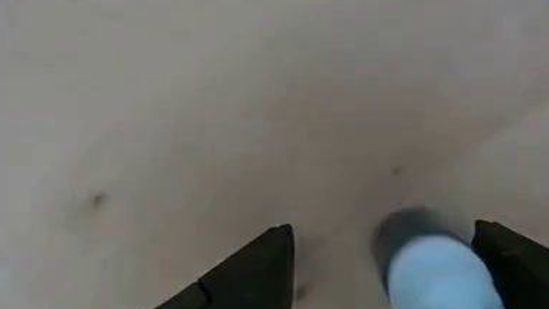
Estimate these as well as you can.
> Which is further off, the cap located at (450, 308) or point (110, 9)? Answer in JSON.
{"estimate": "point (110, 9)"}
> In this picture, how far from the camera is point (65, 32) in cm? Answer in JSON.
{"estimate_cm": 11.6}
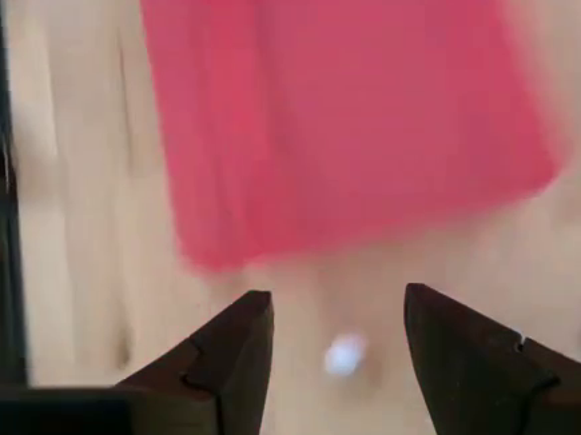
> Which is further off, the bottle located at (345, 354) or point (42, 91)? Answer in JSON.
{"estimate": "point (42, 91)"}
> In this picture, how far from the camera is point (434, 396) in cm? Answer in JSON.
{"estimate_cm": 8.6}
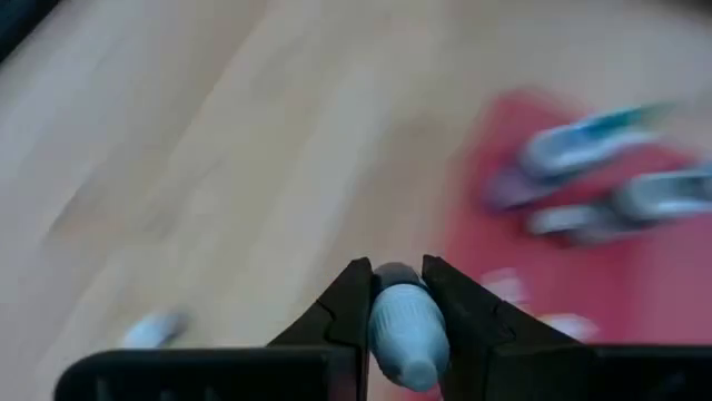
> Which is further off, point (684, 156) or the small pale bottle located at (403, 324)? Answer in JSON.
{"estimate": "point (684, 156)"}
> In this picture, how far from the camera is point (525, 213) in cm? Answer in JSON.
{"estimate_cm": 30.2}
